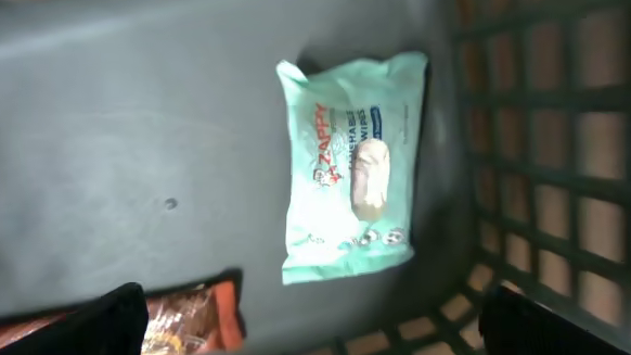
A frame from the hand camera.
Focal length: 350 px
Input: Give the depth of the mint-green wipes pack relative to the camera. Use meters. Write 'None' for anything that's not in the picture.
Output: 0.193m
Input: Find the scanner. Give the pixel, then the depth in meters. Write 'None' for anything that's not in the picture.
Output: None
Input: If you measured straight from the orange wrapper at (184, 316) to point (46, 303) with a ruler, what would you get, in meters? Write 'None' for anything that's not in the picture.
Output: 0.086m
